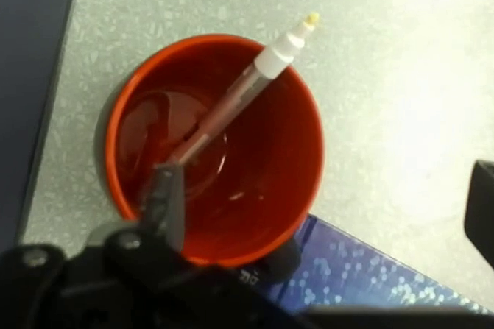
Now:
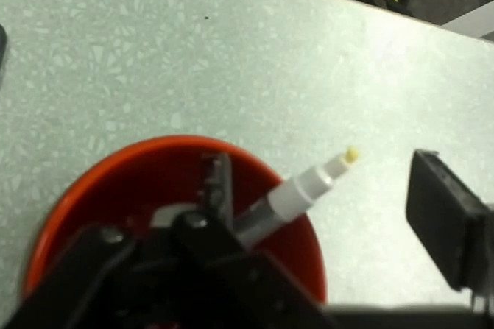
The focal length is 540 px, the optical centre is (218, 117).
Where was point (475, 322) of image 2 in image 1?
on the gripper
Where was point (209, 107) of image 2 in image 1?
[251, 3]
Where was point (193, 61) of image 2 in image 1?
out of view
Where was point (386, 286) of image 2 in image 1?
[390, 161]
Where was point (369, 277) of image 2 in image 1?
[376, 152]
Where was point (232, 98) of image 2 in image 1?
out of view
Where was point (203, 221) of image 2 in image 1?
on the gripper
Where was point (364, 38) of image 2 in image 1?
out of view
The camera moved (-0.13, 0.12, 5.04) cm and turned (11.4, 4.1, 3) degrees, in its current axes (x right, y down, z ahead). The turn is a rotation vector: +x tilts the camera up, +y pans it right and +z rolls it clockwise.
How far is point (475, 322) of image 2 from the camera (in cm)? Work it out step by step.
In image 1: it moves with the camera, so can't triangulate
Depth ≈ 9.3 cm
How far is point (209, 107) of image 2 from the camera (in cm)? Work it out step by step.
In image 1: (251, 3)
Lens distortion: small
With the camera's turn undone = (251, 3) rotated by (-11.4, -4.1, -3) degrees = (209, 112)
Disparity in y = 112 - 107 = 5 px, too small to triangulate
Depth ≈ 25.8 cm
